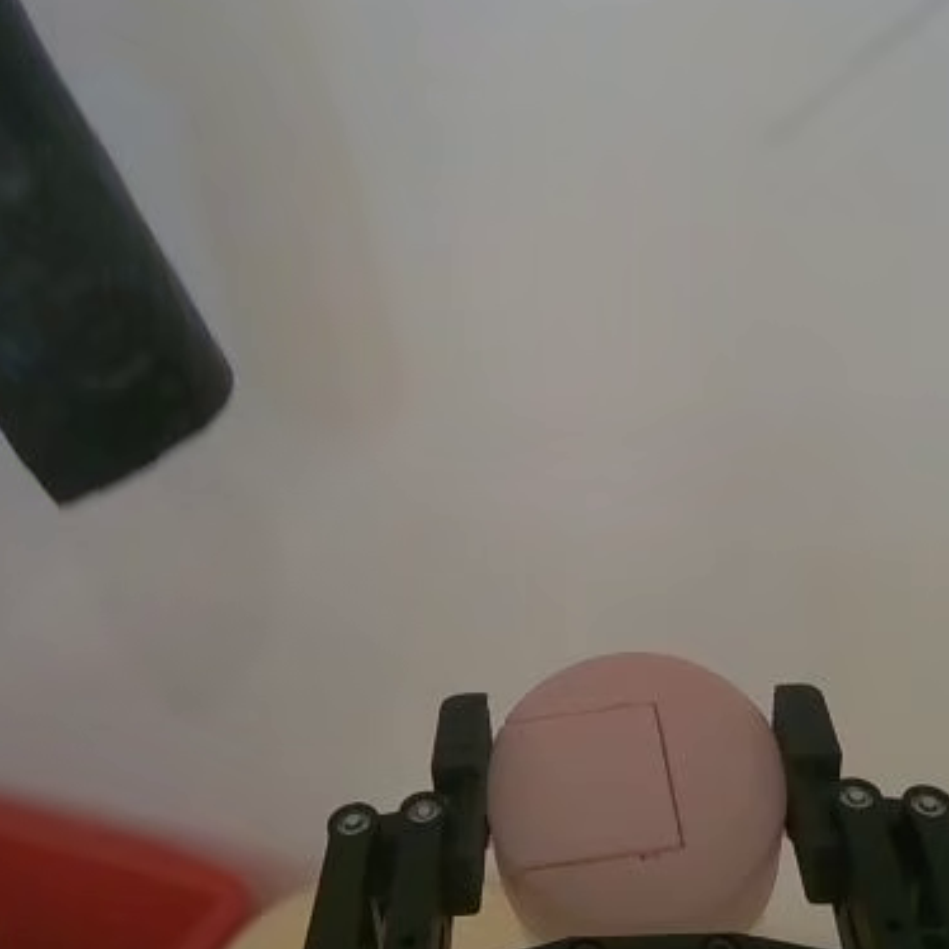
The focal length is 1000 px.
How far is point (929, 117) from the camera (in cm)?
23.6
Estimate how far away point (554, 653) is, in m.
0.33
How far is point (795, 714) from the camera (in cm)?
16.1
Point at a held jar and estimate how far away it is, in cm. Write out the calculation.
Position in the image: (625, 790)
Opposite edges: (492, 799), (786, 787)
Apparent size = √((786 − 492)² + (799 − 787)²) = 294 px
Physical size ≈ 4.6 cm
Depth = focal length × physical size ÷ apparent size = 1000 × 4.6 ÷ 294 = 15.6 cm
